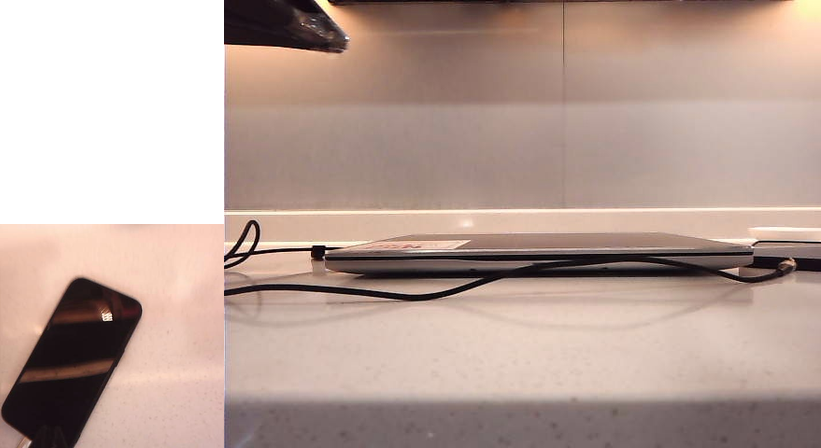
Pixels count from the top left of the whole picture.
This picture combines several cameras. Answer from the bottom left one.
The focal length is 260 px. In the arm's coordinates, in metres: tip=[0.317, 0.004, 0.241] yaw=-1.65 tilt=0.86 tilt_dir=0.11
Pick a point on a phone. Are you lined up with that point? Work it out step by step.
Phone: at (73, 365)
Spot straight below the gripper: (105, 424)
Gap right in the picture ~ -0.029 m
Gap up in the picture ~ 0.053 m
Picture right, in the arm's axes = (cos(yaw), sin(yaw)) = (cos(-1.65), sin(-1.65)) = (-0.079, -0.997)
Picture up, in the arm's axes = (-sin(yaw), cos(yaw)) = (0.997, -0.079)
Move = gap right * picture right + gap up * picture up = -0.029 * (-0.079, -0.997) + 0.053 * (0.997, -0.079) = (0.055, 0.025) m
New position = tip + move = (0.317, 0.004) + (0.055, 0.025) = (0.372, 0.029) m
Length of the move = sqrt(0.055**2 + 0.025**2) = 0.060 m
Lined up (within 0.02 m)? 0.060 >= 0.02, so no
